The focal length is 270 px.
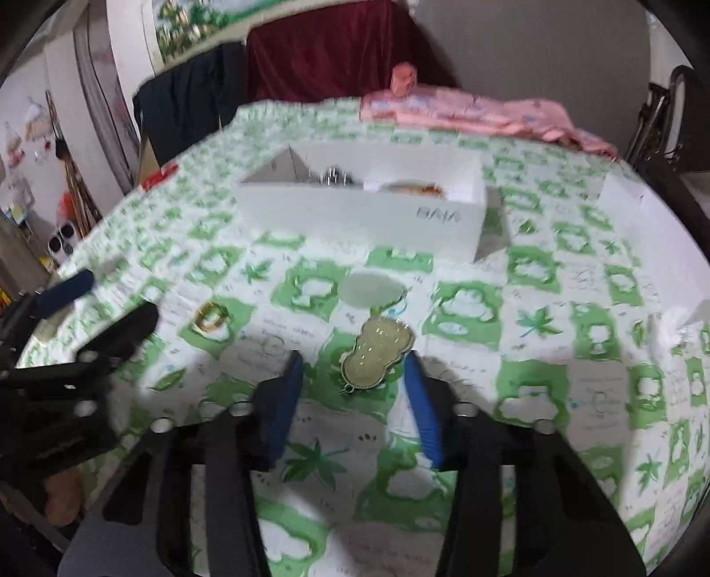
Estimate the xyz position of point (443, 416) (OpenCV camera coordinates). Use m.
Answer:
(0.028, 0.038, 0.074)

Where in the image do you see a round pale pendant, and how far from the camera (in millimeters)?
(371, 291), 162 millimeters

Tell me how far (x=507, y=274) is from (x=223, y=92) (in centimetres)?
99.0

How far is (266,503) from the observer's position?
87mm

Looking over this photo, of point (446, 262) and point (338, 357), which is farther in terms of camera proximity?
point (446, 262)

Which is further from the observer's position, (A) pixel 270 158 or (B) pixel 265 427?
(A) pixel 270 158

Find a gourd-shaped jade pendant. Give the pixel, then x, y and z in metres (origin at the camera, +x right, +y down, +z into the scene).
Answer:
(377,355), at (0.013, 0.032, 0.133)

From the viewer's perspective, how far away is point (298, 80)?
533 millimetres

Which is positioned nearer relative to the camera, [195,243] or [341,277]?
[341,277]

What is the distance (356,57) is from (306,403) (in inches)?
26.37

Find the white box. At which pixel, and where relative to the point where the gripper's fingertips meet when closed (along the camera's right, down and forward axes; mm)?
(368,218), offset (9, -84, 43)

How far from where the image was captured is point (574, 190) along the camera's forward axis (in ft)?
0.738

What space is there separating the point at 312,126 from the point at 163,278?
0.378 metres

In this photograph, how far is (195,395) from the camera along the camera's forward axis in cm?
12.3

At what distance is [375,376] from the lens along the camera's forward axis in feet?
0.414

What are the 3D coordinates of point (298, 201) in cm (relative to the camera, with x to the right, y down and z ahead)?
(-3.7, -6.2, 18.0)

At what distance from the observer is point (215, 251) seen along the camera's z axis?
208 millimetres

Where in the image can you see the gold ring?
[211,316]

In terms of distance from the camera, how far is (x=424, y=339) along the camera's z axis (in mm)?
136

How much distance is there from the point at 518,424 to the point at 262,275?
0.580 feet

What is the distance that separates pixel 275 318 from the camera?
6.15 inches
